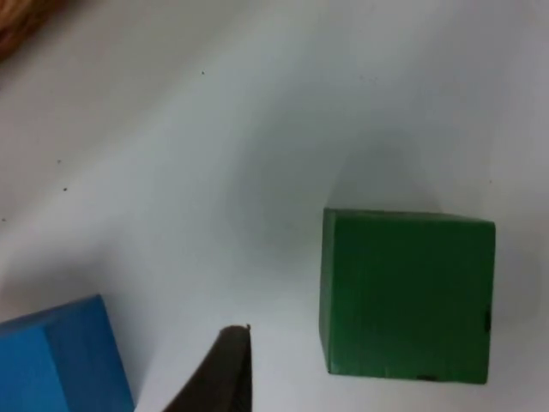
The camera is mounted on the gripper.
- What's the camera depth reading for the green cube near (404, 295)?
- 0.159 m
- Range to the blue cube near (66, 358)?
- 0.174 m
